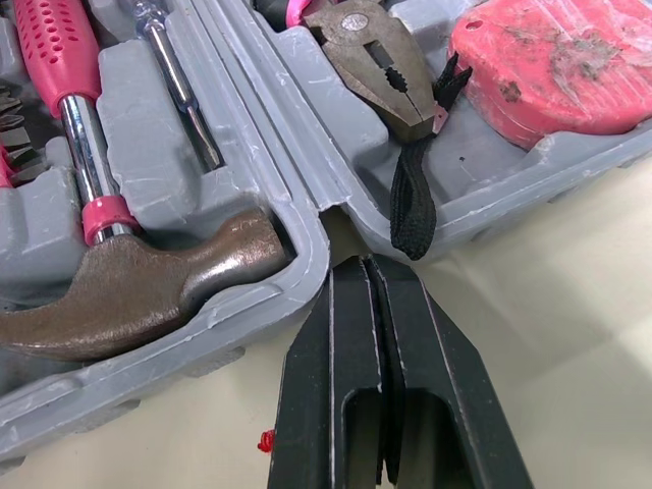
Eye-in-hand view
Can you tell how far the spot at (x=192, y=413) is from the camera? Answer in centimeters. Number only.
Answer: 9.6
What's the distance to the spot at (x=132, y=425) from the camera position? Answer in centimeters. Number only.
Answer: 9.7
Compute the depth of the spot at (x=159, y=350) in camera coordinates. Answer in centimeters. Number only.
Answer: 7.6
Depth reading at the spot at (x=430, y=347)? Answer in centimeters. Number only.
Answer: 6.3
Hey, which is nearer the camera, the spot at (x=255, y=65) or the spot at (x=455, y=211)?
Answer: spot at (x=455, y=211)
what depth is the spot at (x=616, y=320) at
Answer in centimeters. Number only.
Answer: 10.5
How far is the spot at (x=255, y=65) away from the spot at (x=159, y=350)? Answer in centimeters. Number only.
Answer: 7.8
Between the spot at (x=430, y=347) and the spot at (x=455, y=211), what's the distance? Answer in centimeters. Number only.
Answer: 3.7
